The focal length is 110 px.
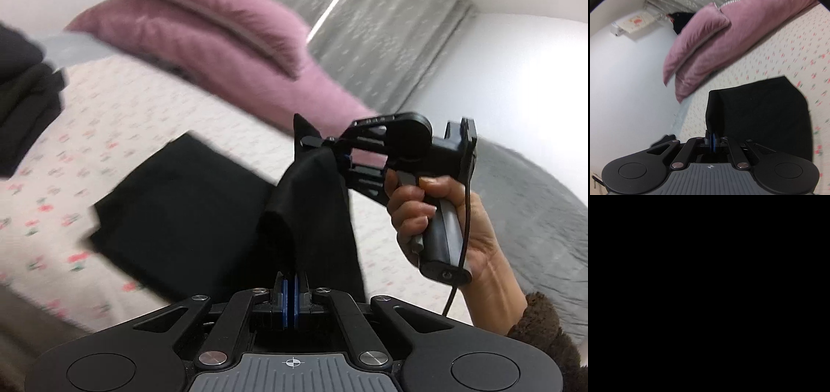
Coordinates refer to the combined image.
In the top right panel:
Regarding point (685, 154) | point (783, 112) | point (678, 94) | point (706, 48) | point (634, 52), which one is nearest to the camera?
point (685, 154)

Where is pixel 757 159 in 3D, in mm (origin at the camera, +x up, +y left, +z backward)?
(-36, -30, -64)

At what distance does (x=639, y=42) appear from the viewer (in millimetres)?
1280

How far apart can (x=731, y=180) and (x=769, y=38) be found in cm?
49.3

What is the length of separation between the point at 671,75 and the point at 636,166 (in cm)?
77.0

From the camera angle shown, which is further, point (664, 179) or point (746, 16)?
point (746, 16)

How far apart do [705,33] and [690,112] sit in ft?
1.425

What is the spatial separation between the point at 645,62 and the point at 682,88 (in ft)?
3.329

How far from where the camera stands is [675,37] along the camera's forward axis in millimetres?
1773

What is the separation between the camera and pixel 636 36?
1.246 metres

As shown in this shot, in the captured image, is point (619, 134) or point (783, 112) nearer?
point (783, 112)

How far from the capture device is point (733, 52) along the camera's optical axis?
48.0 cm

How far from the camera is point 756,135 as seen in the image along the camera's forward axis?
17.6cm

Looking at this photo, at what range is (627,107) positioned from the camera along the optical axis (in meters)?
0.997

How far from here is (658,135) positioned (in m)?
1.148

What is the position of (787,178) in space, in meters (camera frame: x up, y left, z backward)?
(-0.039, -0.040, -0.039)

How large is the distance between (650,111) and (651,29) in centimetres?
159.2

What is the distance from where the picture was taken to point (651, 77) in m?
1.305

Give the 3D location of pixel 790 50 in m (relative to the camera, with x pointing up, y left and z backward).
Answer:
(0.159, -0.228, -0.234)

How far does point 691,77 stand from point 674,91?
860 millimetres

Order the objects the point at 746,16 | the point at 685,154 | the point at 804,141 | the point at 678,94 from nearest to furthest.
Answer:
1. the point at 685,154
2. the point at 804,141
3. the point at 746,16
4. the point at 678,94

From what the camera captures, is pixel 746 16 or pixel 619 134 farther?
pixel 619 134

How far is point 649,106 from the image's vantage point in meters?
1.183
